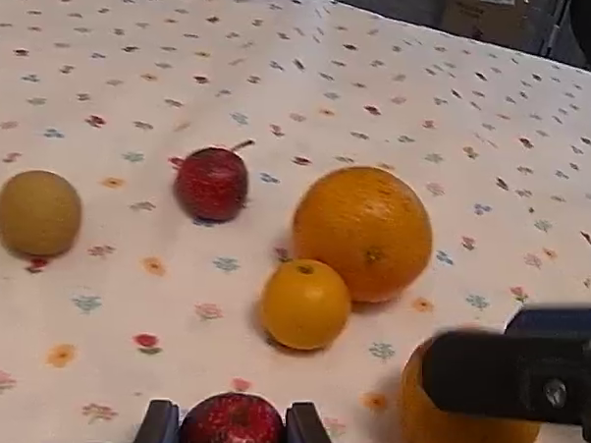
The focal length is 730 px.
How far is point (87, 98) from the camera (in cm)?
30.7
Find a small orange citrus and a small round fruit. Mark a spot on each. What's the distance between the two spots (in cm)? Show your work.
Small orange citrus: at (360, 222), depth ~ 21.2 cm
Small round fruit: at (305, 302), depth ~ 20.2 cm
Gap across the image ~ 2.8 cm
Depth gap = 21.2 - 20.2 = 1.0 cm
Distance = sqrt(gap across the image**2 + depth gap**2) = sqrt(2.8**2 + 1.0**2) = 3.0 cm
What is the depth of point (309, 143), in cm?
31.2
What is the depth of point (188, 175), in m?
0.248
